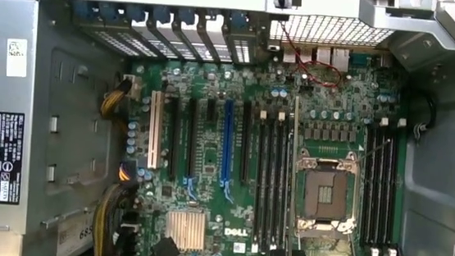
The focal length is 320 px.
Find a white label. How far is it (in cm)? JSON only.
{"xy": [17, 46], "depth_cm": 22.2}
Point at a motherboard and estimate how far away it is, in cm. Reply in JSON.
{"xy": [219, 134], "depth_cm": 37.3}
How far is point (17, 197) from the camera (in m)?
0.223
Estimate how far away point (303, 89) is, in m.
0.370
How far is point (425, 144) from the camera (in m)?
0.344
